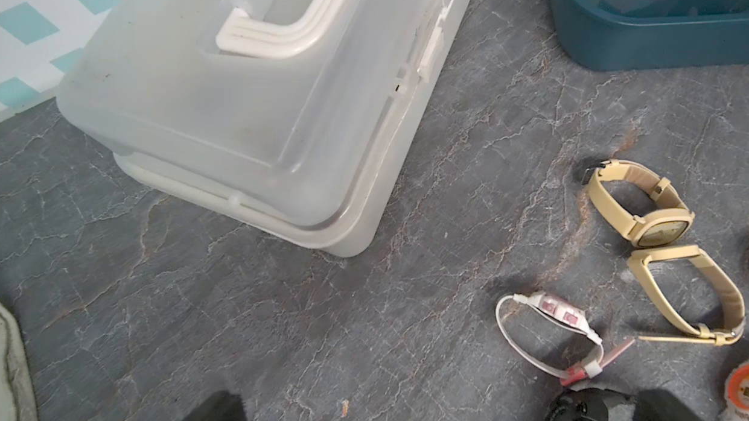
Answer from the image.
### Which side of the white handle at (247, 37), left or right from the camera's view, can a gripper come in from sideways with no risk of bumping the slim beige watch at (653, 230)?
left

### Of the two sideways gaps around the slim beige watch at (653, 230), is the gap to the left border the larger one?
yes

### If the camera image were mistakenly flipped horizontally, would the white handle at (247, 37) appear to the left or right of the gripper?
right

